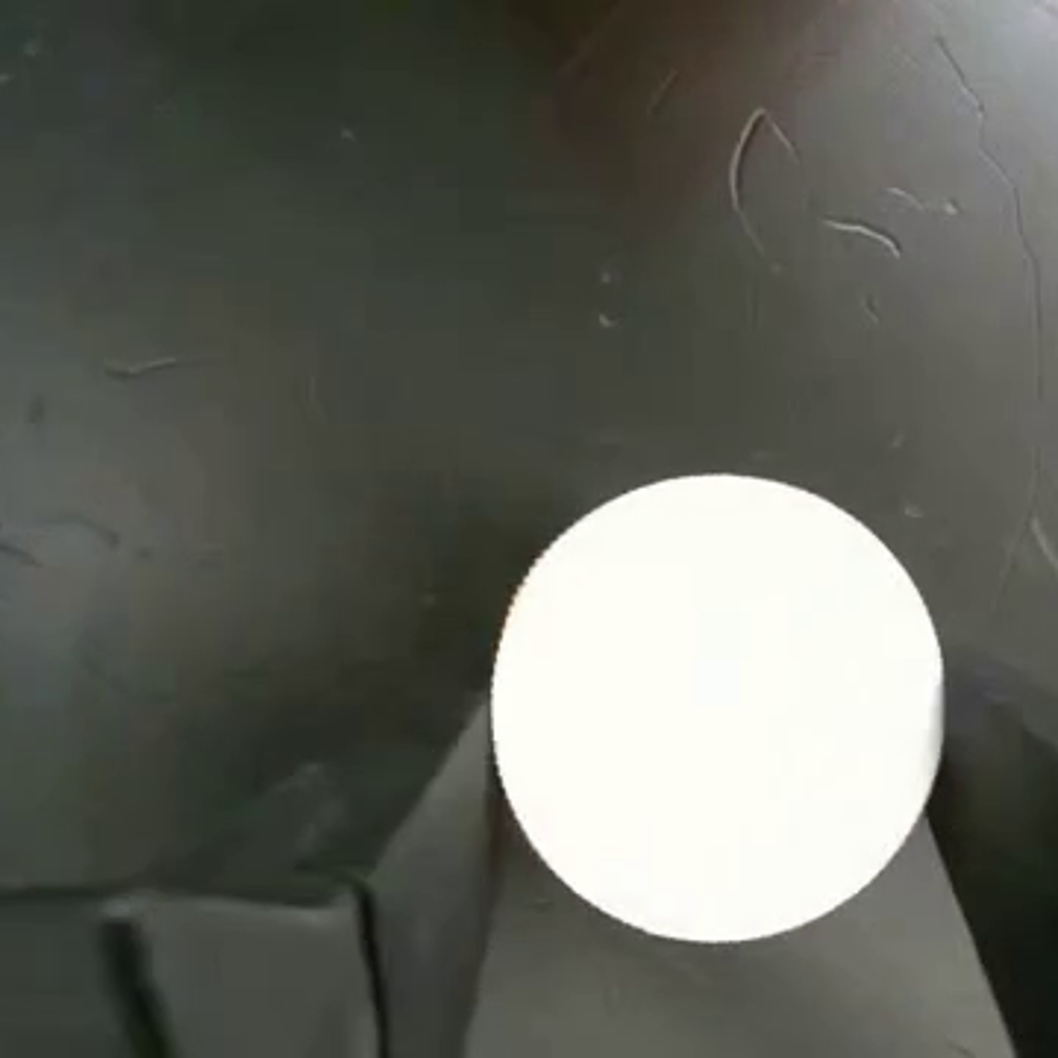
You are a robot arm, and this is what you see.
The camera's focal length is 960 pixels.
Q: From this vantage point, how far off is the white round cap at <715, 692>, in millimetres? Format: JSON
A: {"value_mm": 90}
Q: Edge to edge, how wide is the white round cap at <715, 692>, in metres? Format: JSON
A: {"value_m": 0.043}
